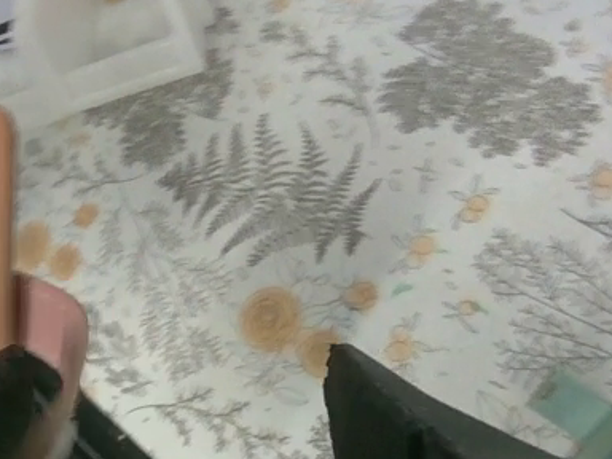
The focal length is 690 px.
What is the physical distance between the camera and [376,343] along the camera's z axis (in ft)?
1.281

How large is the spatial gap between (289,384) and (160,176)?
179 millimetres

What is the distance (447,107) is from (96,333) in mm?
267

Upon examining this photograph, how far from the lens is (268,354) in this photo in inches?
16.16

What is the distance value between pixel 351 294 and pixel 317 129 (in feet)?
0.363

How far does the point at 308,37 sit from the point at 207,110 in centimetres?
8.3

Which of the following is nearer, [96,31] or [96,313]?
[96,313]

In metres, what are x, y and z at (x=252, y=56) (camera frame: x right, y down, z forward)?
(-0.039, -0.120, 0.488)

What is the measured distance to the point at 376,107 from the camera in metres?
0.439

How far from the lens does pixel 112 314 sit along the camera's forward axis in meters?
0.461

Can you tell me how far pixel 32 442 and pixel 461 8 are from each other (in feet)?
1.247

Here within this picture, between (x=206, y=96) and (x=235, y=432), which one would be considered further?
(x=206, y=96)

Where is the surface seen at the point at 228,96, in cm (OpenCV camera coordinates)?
(-5.5, -9.2, 48.5)

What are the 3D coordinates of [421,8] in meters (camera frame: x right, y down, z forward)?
(0.068, -0.135, 0.451)

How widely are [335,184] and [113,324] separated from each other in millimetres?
176

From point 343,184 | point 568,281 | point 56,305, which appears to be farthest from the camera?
point 343,184

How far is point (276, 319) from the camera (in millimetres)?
416

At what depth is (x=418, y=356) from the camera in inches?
14.99

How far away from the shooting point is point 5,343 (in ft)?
0.477

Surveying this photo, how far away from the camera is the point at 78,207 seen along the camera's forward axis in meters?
0.502

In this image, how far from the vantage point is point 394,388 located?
0.117 meters

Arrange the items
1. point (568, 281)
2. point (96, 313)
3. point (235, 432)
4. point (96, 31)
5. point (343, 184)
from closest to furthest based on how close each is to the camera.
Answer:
point (568, 281)
point (235, 432)
point (343, 184)
point (96, 313)
point (96, 31)

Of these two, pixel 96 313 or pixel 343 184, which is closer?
pixel 343 184
